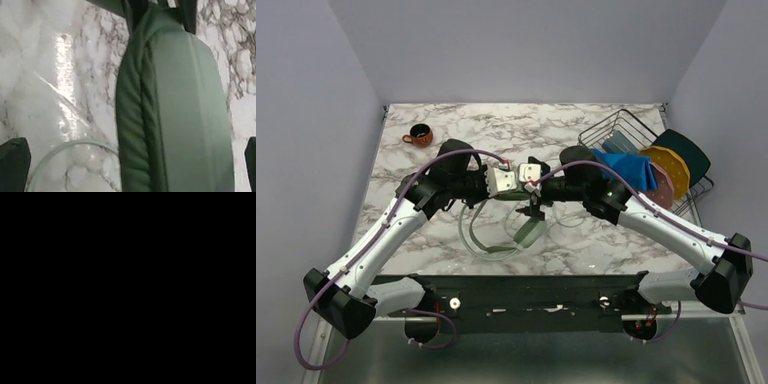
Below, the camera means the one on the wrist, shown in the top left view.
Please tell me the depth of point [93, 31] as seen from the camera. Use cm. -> 42.4 centimetres
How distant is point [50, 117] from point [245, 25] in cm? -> 27.5 centimetres
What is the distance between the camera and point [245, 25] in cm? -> 48.7 centimetres
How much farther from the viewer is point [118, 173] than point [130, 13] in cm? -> 22.6 centimetres
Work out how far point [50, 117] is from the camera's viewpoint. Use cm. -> 38.6 centimetres
